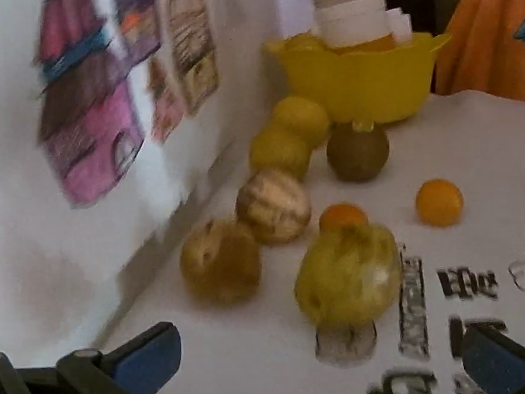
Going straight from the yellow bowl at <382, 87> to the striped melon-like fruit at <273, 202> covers nine inches.
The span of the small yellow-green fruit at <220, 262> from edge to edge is two inches.
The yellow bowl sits eighteen inches from the camera.
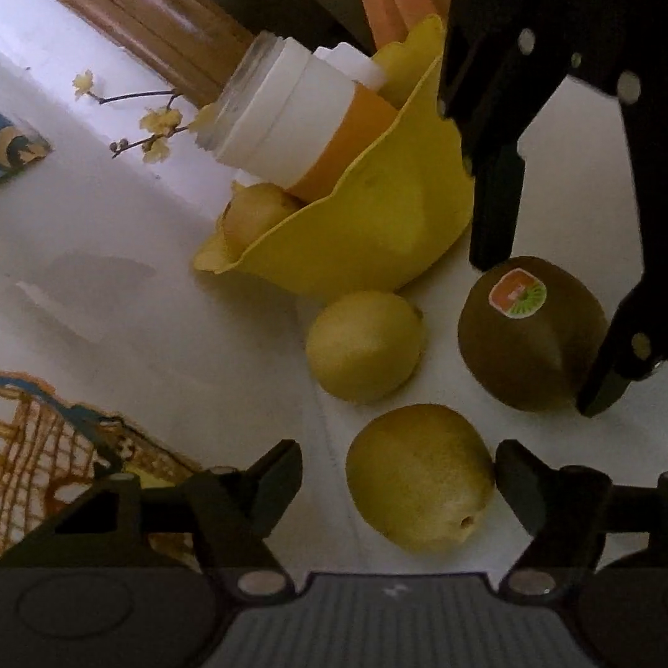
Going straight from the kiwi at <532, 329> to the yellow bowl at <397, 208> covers four inches.
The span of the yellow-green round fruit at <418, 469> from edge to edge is two inches.
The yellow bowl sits nine inches from the camera.
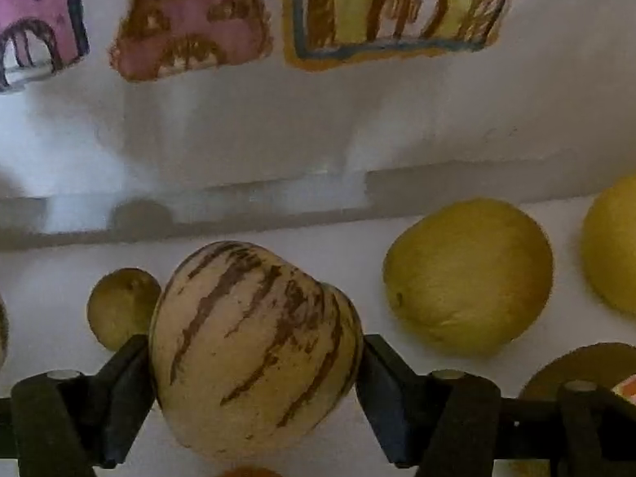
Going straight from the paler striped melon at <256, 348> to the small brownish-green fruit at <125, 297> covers three inches.
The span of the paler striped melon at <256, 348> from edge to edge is two inches.
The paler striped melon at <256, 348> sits five inches from the camera.
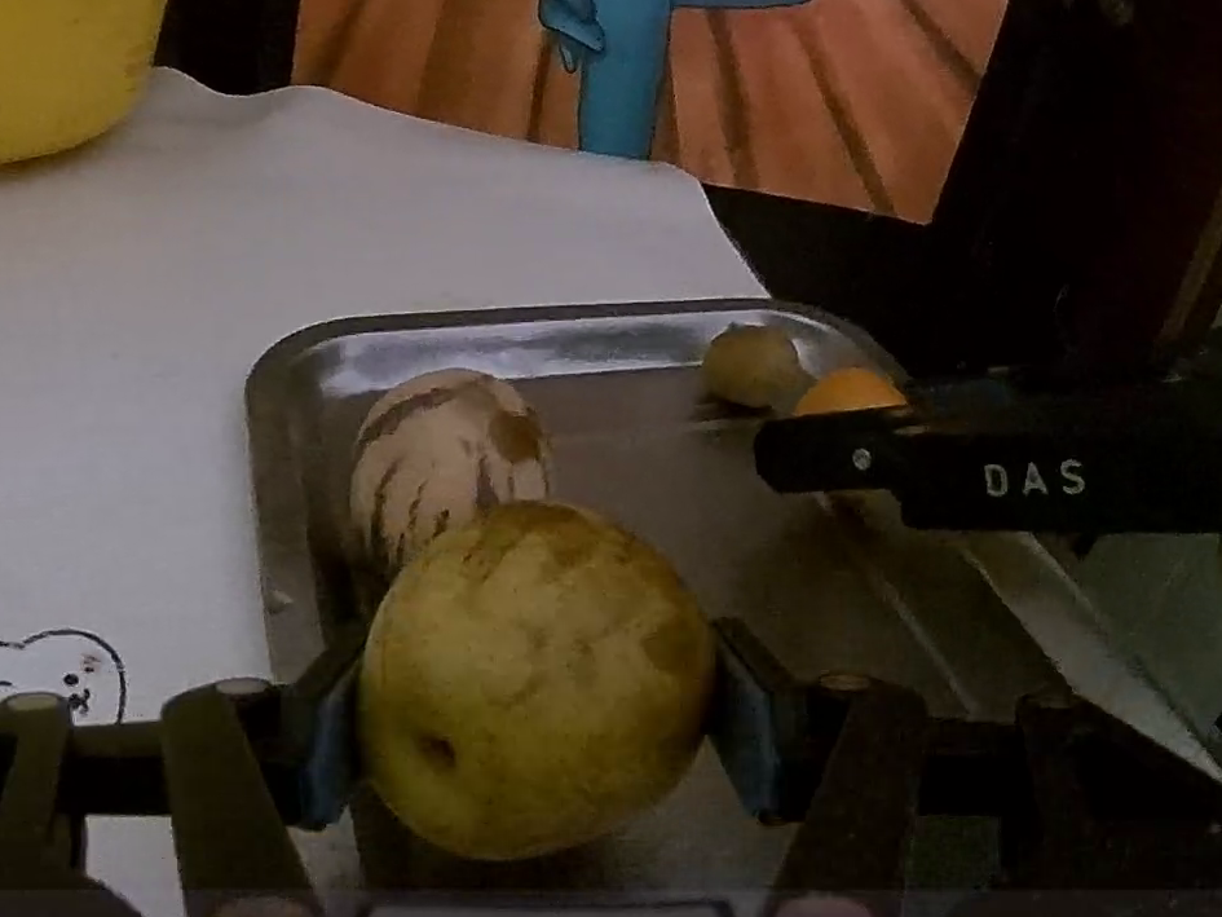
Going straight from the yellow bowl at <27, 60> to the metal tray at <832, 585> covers fourteen inches.
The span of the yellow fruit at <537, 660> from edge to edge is two inches.
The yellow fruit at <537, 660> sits five inches from the camera.
